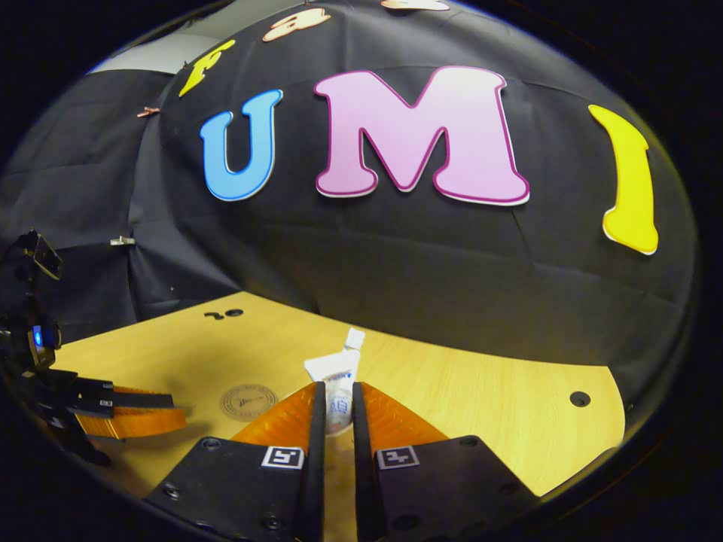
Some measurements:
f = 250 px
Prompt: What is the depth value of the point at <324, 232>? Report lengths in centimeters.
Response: Around 47.7 centimeters.

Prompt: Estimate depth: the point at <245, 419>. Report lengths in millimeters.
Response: It's 238 millimeters away.

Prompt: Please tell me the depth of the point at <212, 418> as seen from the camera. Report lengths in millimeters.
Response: 223 millimeters.

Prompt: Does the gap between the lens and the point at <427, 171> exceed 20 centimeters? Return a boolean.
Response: true

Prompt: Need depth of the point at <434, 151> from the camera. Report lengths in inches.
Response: Around 12.6 inches.

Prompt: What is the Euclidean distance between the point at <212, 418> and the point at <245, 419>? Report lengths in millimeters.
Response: I'd say 50 millimeters.

